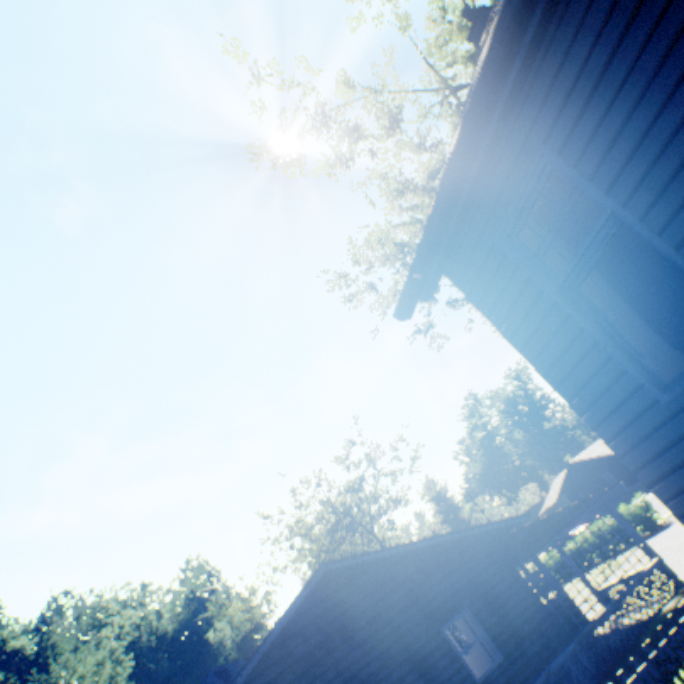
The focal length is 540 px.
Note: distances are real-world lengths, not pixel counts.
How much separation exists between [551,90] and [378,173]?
19589 millimetres

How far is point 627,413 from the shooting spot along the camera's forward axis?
4.56 metres

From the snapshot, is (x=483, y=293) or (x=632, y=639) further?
(x=632, y=639)

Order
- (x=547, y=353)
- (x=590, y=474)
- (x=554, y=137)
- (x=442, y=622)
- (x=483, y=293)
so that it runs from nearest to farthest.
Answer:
(x=554, y=137)
(x=547, y=353)
(x=483, y=293)
(x=442, y=622)
(x=590, y=474)

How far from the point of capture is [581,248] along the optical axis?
4370mm

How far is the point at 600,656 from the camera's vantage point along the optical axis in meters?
14.9

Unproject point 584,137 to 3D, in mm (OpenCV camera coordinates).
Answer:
(1833, -1525, 4023)

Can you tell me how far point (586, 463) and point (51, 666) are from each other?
184ft

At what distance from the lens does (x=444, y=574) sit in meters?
15.6

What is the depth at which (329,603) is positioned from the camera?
14.6 metres

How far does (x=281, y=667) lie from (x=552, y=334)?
40.9 feet

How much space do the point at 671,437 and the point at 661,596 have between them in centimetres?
1572

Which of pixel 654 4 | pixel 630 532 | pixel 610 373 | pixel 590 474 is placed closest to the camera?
pixel 654 4

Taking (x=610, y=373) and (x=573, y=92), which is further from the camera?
(x=610, y=373)

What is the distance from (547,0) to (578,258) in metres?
1.87

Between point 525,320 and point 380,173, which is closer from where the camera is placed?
point 525,320

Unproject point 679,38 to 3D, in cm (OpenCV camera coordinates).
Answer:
(209, -187, 329)

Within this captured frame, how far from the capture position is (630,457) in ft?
15.4

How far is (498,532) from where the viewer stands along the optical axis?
16.6 metres

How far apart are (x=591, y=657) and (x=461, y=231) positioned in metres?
15.0

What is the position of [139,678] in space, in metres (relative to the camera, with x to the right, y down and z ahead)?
(-29.21, 49.03, 78.98)

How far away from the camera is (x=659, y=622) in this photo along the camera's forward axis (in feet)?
49.5

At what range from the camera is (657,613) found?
51.9ft
